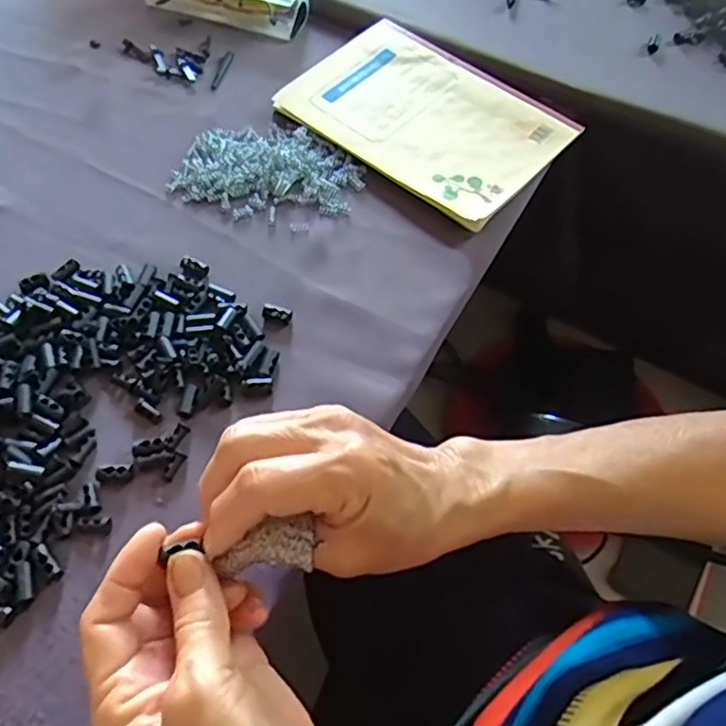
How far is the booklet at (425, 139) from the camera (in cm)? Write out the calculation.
Edge pixels: (272, 99), (581, 133)
Physical size ~ 24.7 cm
Apparent size = sqrt((581 - 272)**2 + (133 - 99)**2) = 311 px
Focal length ~ 670 px
Distance from the camera = focal length * physical size / apparent size = 670 * 24.7 / 311 = 53.2 cm
